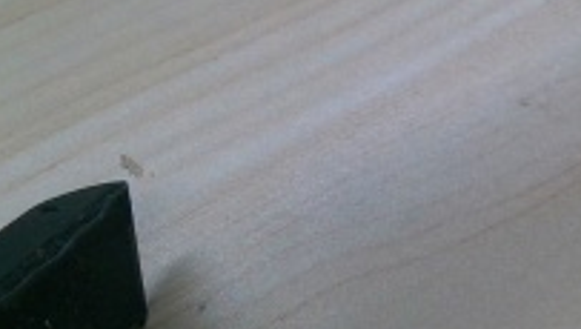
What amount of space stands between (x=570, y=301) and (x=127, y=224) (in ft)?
0.217

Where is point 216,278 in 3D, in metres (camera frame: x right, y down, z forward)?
(-0.011, 0.018, 0.102)

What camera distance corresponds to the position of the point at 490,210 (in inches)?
3.95

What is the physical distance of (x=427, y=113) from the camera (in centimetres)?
11.0

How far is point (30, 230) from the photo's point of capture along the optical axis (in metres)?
0.077

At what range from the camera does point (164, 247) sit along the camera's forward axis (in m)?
0.106

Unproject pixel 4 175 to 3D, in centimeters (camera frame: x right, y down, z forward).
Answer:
(-4.9, 0.2, 11.6)

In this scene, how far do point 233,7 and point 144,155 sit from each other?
3.6 centimetres

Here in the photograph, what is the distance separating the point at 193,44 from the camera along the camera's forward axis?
0.125m

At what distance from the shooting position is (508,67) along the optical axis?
0.112 m

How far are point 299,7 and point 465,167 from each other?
47mm

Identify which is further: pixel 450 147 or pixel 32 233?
pixel 450 147

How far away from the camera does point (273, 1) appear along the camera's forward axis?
127 millimetres

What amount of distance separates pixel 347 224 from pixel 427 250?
0.014 metres

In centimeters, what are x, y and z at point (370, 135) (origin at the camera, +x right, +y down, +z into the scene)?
(1.5, -0.5, 11.0)

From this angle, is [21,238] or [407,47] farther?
[407,47]

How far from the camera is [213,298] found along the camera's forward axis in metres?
0.101

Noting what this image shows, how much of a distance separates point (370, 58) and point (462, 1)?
23 millimetres

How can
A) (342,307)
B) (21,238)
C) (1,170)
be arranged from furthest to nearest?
(1,170)
(342,307)
(21,238)

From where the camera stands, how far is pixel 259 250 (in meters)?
0.103

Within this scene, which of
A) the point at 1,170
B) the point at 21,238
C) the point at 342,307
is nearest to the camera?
the point at 21,238

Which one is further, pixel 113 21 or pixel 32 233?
pixel 113 21

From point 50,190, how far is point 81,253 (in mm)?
42
